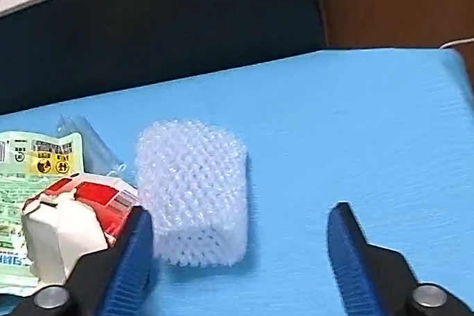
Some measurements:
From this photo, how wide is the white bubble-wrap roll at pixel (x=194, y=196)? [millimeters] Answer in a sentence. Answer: Edge to edge, the white bubble-wrap roll at pixel (x=194, y=196) spans 55 mm.
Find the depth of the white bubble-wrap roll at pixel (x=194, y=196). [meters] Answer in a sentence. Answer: The white bubble-wrap roll at pixel (x=194, y=196) sits 0.198 m from the camera.
